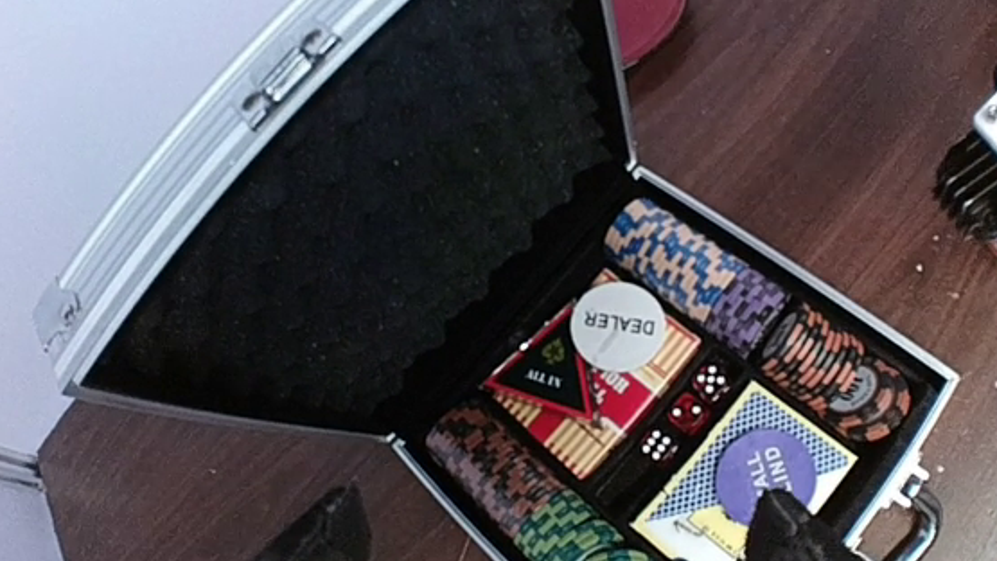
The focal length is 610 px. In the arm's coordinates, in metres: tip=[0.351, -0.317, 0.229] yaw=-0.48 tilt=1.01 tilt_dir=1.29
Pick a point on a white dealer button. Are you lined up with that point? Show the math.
White dealer button: at (617, 326)
Going straight down, the gripper lands at: (680, 536)
Error right in the image ≈ -0.024 m
Error up in the image ≈ 0.102 m
Image right, in the arm's axes = (cos(yaw), sin(yaw)) = (cos(-0.48), sin(-0.48)) = (0.887, -0.462)
Image up, in the arm's axes = (-sin(yaw), cos(yaw)) = (0.462, 0.887)
Move = error right · image right + error up · image up = -0.024 · (0.887, -0.462) + 0.102 · (0.462, 0.887) = (0.026, 0.102) m
Goal = tip + move = (0.351, -0.317) + (0.026, 0.102) = (0.377, -0.215) m
Length of the move = √(0.026² + 0.102²) = 0.105 m
Lined up (within 0.02 m)? 0.105 ≥ 0.02, so no
